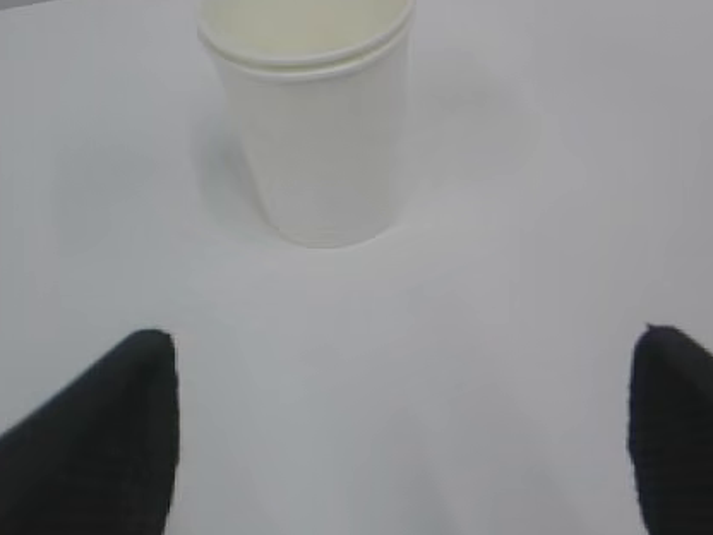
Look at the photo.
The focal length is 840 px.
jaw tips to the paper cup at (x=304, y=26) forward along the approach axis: 7 in
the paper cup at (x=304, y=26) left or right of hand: left
